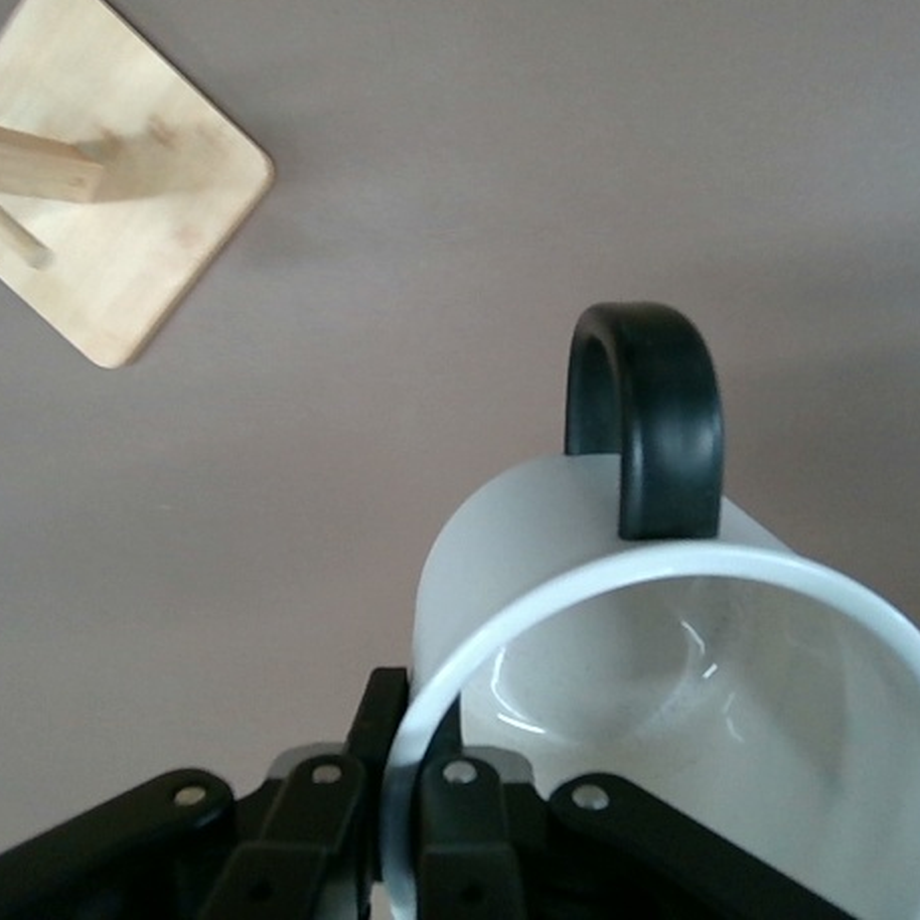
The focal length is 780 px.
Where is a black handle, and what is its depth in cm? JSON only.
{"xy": [641, 371], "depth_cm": 11.7}
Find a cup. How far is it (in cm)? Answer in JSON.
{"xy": [659, 647], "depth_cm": 18.4}
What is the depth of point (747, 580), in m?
0.17
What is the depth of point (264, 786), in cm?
12.3
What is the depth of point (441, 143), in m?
0.42
